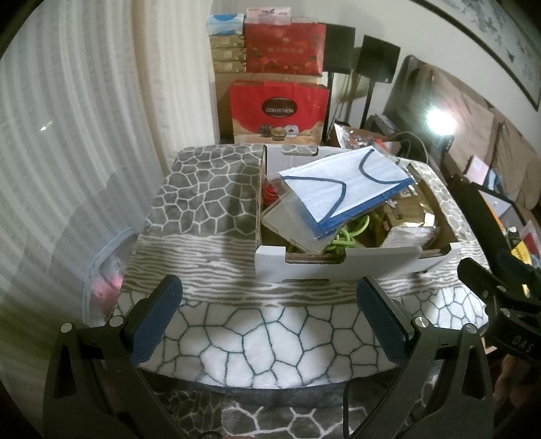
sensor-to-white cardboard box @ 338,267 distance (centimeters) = 18.6
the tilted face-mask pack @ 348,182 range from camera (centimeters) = 25.0
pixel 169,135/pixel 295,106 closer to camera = pixel 169,135
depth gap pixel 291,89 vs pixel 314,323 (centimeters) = 38.9
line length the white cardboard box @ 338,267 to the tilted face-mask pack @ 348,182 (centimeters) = 11.6
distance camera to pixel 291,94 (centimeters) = 58.9
